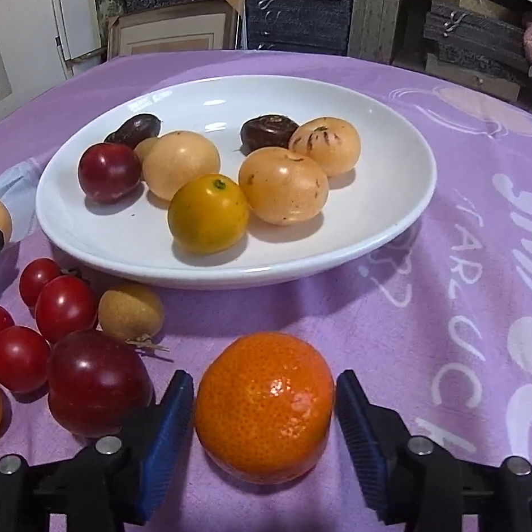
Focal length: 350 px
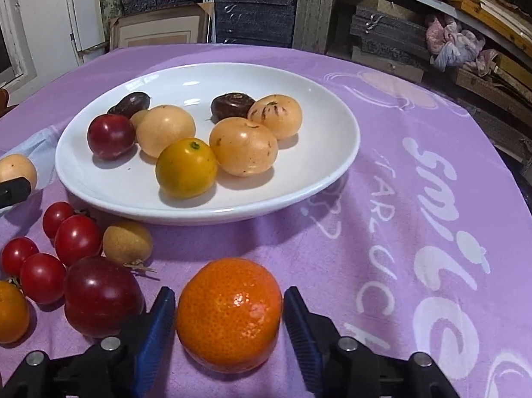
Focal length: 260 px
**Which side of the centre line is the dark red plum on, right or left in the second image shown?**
left

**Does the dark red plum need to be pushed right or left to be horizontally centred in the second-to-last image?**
right

